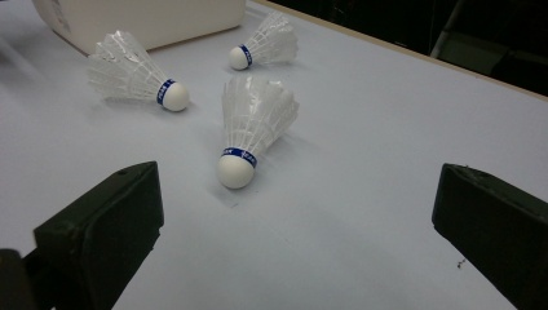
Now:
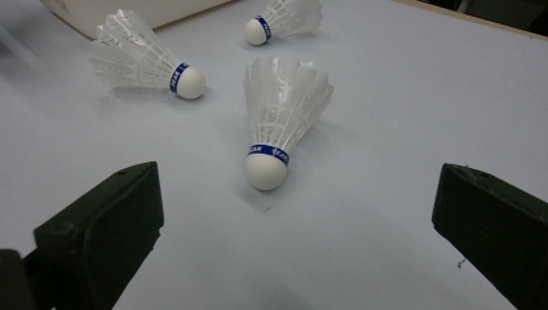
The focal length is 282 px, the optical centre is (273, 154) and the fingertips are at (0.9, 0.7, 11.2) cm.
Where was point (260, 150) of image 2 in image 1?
[231, 152]
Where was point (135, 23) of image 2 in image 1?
[130, 43]
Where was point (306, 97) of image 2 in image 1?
[274, 110]
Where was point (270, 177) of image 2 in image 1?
[239, 176]
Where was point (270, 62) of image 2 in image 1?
[244, 80]
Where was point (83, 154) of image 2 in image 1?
[72, 154]
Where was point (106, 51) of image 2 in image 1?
[102, 64]
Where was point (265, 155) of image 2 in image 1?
[235, 156]
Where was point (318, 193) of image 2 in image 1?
[281, 193]
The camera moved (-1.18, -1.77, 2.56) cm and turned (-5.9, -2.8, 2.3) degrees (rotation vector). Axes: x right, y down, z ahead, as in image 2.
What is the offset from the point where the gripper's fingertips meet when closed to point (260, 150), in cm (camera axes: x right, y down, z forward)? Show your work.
In image 1: (231, 152)
Lens distortion: small
Without the rotation = (231, 152) rotated by (5.9, 2.8, -2.3) degrees = (244, 124)
Shift in y = 124 - 150 = -26 px
Pixels from centre = 124 - 154 = -30 px
Depth = (focal length * move down - pixels from centre * move ahead) / shift = (282 * (-1.77) - (-30) * 2.56) / (-26) = (-499.14 - (-76.8)) / (-26) = -422.34 / (-26) = 16.2 cm
Right of the camera = (x - centre x) * depth / focal length = (260 - 273) * 16.2 / 282 = -0.7 cm
Down from the camera = (y - centre y) * depth / focal length = (150 - 154) * 16.2 / 282 = -0.2 cm
From the fingertips = (right, down, depth) - fingertips = (-0.7, -0.2, 16.2) - (0.9, 0.7, 11.2) = (-1.6, -0.9, 5.0) cm
Is that point where the fingertips would close? no
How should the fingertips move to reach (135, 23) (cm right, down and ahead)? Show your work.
In image 1: (130, 43)
Lens distortion: small
Without the rotation = (130, 43) rotated by (5.9, 2.8, -2.3) degrees = (136, 17)
Shift in y = 17 - 23 = -6 px, too small to triangulate
Depth by eye ~ 21.7 cm
Right of the camera ~ -10.8 cm
Down from the camera ~ -10.2 cm
From the fingertips = (right, down, depth) - fingertips = (-10.8, -10.2, 21.7) - (0.9, 0.7, 11.2) = (-11.7, -10.9, 10.5) cm
Is that point where the fingertips would close? no
